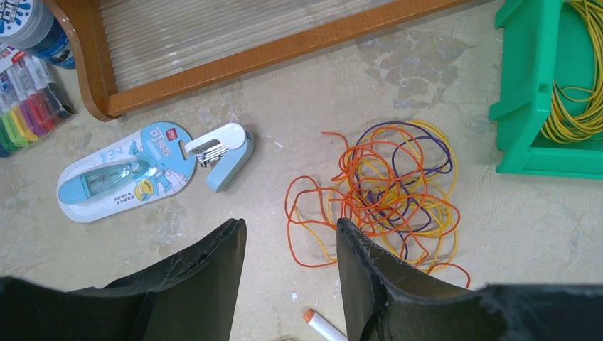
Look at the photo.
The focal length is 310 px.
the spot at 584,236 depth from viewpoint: 27.0 cm.
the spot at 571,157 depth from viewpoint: 23.5 cm.
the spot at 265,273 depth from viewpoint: 30.6 cm.
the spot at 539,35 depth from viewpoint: 21.3 cm.
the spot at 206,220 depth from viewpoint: 31.8 cm.
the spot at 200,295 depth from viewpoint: 8.3 cm.
